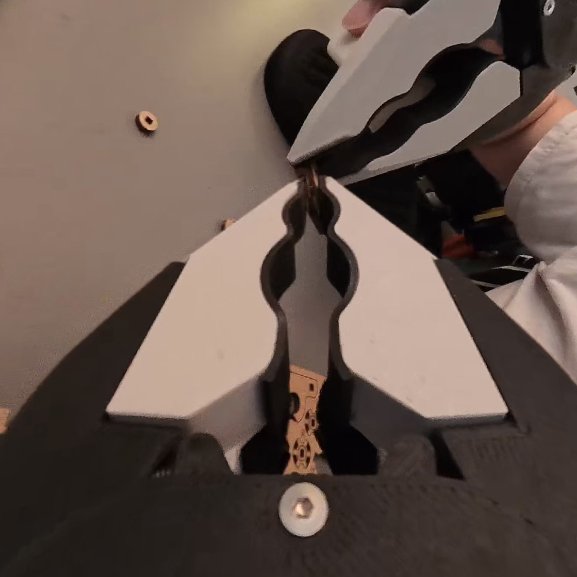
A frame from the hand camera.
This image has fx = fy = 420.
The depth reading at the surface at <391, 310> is 3.3 inches.
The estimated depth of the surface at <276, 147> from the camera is 9.4 inches.
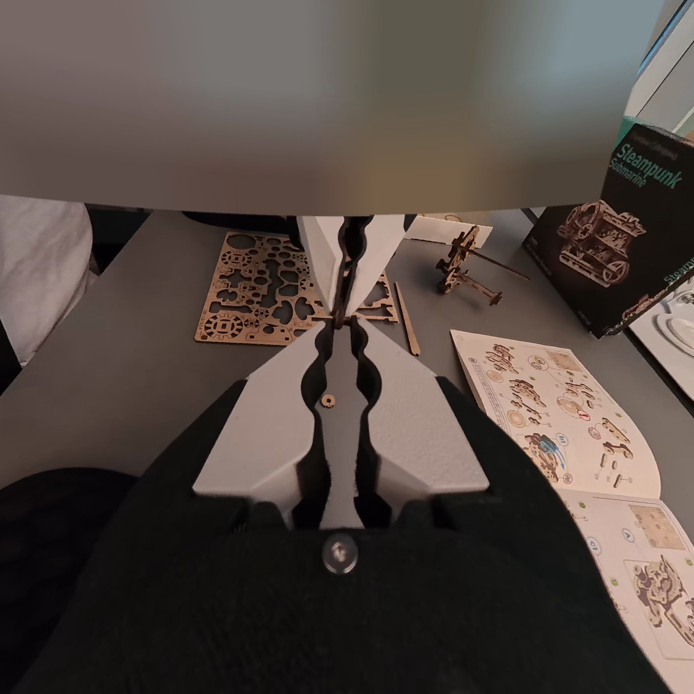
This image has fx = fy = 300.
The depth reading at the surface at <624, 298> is 12.5 inches.
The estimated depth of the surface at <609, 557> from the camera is 7.7 inches.
